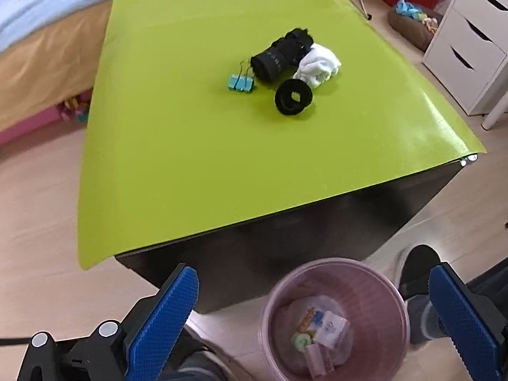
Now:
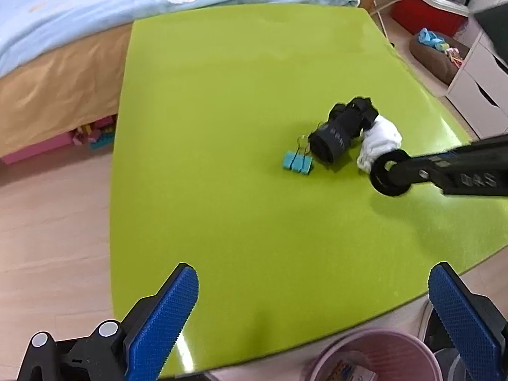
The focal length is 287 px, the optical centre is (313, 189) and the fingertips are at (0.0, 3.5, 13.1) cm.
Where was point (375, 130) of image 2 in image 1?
[310, 54]
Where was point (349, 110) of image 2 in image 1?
[288, 39]
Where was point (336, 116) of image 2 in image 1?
[277, 45]
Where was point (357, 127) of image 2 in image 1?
[295, 54]
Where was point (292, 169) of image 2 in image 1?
[236, 89]
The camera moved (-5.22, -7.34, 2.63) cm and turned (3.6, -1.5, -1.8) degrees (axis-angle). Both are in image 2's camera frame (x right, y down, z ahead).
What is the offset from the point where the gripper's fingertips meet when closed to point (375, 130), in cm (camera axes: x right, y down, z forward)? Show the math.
Same point in image 1: (310, 54)
Lens distortion: too large to triangulate
Depth by eye ≈ 27.6 cm
Right of the camera ≈ 6.1 cm
Down from the camera ≈ -5.8 cm
From the fingertips = (right, down, depth) − fingertips = (6.1, -5.8, 27.6) − (0.0, 3.5, 13.1) = (6.1, -9.3, 14.5) cm
Would closing now pinch that exact spot? no
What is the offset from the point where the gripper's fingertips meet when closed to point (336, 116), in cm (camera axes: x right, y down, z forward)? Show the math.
Same point in image 1: (277, 45)
Lens distortion: too large to triangulate
Depth by eye ≈ 28.4 cm
Right of the camera ≈ 2.3 cm
Down from the camera ≈ -7.5 cm
From the fingertips = (right, down, depth) − fingertips = (2.3, -7.5, 28.4) − (0.0, 3.5, 13.1) = (2.3, -11.0, 15.3) cm
Would closing now pinch that exact spot? no
